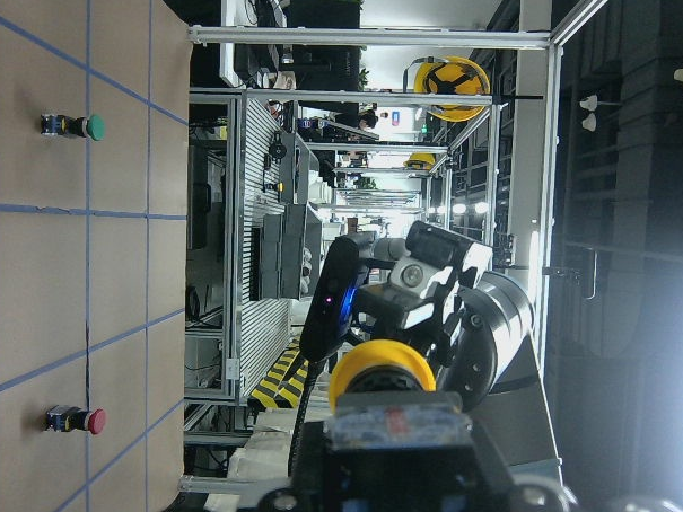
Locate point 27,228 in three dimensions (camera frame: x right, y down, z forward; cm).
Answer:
(-44.4, -3.9, 74.9)

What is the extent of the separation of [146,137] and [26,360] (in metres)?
0.542

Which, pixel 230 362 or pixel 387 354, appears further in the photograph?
pixel 230 362

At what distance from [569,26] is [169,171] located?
0.998 metres

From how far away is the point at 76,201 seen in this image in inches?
34.21

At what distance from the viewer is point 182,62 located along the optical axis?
1.309m

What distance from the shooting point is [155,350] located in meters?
1.206

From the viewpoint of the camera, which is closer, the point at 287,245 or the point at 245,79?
the point at 245,79

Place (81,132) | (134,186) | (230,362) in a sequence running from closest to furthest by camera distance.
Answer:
(81,132) < (134,186) < (230,362)

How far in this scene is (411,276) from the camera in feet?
0.726

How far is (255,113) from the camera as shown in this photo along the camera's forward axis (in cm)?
215.8

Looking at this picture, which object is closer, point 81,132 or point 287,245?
point 81,132

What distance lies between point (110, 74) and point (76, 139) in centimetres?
17.1

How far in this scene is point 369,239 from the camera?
0.351 meters

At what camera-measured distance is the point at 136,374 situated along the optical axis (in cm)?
111.6

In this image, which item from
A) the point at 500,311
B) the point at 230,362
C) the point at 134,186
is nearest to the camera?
the point at 500,311

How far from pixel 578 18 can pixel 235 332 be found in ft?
4.977

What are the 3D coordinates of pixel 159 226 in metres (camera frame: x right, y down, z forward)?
(-0.417, -0.069, 1.211)

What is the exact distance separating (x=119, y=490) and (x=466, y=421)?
1125 millimetres

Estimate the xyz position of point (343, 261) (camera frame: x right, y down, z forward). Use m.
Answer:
(0.001, 0.003, 0.333)

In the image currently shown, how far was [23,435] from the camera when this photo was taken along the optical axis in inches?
29.65

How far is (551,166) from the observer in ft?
4.620

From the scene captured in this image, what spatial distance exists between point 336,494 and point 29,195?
785 millimetres
